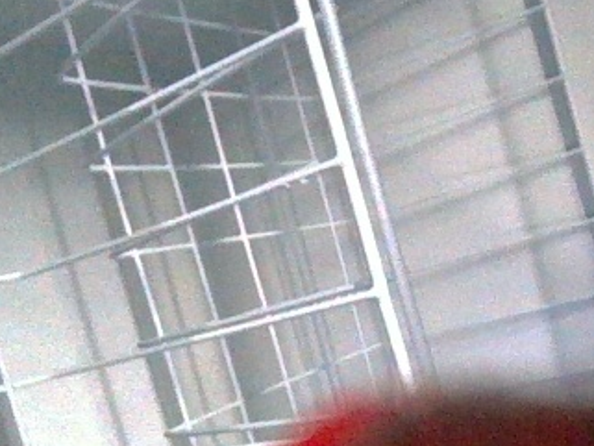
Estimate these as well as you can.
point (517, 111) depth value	403 millimeters.
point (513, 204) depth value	409 millimeters.
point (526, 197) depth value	405 millimeters.
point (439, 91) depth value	426 millimeters.
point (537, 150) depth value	399 millimeters.
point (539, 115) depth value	397 millimeters.
